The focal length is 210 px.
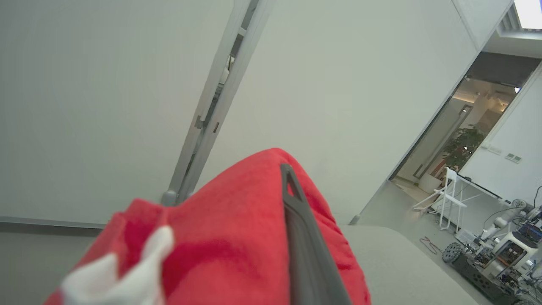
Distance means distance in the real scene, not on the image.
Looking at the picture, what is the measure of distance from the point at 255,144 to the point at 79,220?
0.576m

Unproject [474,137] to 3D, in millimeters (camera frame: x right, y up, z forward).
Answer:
(3240, 240, 3178)

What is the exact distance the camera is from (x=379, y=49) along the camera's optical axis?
2.319ft

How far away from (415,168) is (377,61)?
415.1 cm

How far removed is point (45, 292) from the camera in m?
0.461

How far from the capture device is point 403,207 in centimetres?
291.5

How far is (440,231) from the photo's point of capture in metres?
2.702

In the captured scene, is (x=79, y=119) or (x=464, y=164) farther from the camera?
(x=464, y=164)

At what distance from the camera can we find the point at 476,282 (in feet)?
5.604

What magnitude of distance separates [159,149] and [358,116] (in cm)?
72.5

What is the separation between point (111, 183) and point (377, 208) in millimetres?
2603

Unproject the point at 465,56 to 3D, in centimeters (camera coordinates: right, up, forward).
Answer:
(90.8, 44.7, 91.9)

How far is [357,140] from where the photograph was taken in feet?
2.930

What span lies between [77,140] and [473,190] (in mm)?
3954

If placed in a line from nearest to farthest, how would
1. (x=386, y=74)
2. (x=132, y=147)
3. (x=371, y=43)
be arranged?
(x=132, y=147) < (x=371, y=43) < (x=386, y=74)

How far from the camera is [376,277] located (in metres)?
0.535

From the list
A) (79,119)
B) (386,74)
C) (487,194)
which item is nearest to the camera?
(79,119)

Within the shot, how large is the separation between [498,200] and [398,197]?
1.148m

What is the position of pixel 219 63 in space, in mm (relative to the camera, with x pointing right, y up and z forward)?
(-135, 236, 548)

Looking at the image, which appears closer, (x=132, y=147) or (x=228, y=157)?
(x=132, y=147)

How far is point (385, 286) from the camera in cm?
52.0

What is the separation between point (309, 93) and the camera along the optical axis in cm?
69.1

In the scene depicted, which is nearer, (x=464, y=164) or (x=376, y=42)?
(x=376, y=42)
